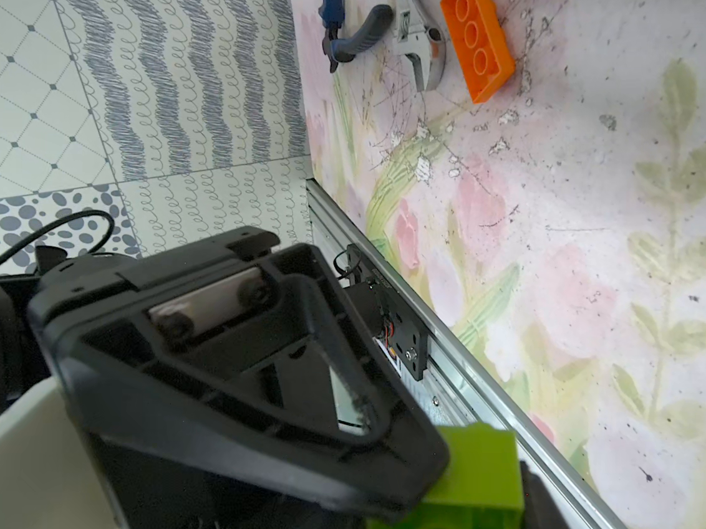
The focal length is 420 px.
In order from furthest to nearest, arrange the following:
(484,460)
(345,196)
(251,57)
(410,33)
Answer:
(251,57) → (345,196) → (410,33) → (484,460)

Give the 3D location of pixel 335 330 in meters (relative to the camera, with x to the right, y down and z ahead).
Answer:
(-0.004, 0.016, 0.115)

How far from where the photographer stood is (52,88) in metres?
0.56

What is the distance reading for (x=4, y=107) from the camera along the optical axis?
0.56 metres

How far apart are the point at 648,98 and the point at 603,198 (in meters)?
0.05

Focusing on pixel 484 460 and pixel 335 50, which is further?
pixel 335 50

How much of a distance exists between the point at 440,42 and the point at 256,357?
239 millimetres

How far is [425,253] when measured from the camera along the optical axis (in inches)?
14.94

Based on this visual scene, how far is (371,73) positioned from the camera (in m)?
0.40

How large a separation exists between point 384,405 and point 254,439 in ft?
0.09

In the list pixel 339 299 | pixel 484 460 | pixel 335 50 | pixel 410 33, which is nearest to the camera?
pixel 484 460

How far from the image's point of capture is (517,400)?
29.4 cm

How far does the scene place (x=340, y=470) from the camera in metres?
0.08

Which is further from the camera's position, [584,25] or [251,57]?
[251,57]

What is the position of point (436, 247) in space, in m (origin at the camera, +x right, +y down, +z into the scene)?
(0.074, -0.014, 0.357)

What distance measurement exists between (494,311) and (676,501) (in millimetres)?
149

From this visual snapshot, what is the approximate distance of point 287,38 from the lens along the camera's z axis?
63.2cm

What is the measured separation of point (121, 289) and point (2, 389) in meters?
0.08

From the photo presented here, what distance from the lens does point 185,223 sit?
693mm

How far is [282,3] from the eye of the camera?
61.0 cm

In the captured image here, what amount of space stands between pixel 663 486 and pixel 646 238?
0.401 ft

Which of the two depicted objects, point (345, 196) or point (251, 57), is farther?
point (251, 57)

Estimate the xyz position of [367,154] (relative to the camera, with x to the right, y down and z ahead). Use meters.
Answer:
(0.019, -0.111, 0.455)
